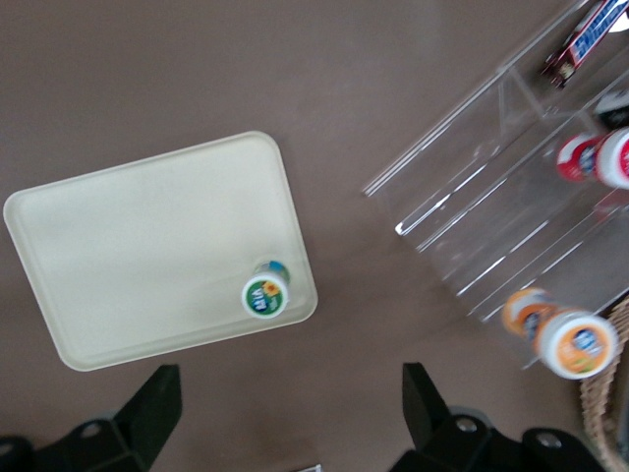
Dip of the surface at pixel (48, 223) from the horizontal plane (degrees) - 1 degree
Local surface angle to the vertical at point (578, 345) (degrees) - 88 degrees
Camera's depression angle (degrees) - 80 degrees
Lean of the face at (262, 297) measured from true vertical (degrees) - 88 degrees
